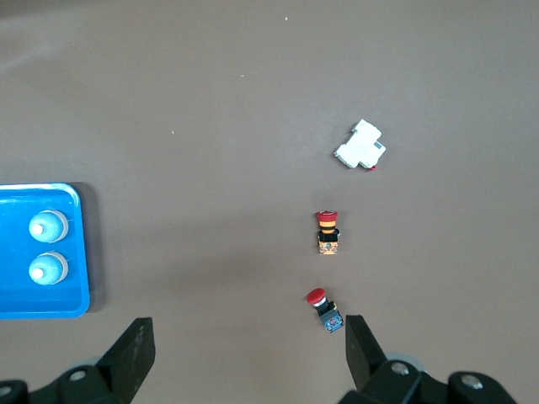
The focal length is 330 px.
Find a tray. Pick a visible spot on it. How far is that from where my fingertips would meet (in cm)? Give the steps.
Where the fingertips would meet: pixel (249, 321), depth ~ 16.4 cm
Tray: pixel (25, 299), depth ~ 66.0 cm
Ahead = object depth - fingertip depth = 66.0 - 16.4 = 49.6 cm
Right of the fingertips ~ -49.2 cm
Down from the fingertips ~ 13.6 cm
Straight-line distance = sqrt(ahead**2 + right**2 + down**2) = sqrt(49.6**2 + (-49.2)**2 + 13.6**2) = 71.2 cm
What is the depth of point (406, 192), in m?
0.607
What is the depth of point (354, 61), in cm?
58.6
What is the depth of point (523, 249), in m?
0.609
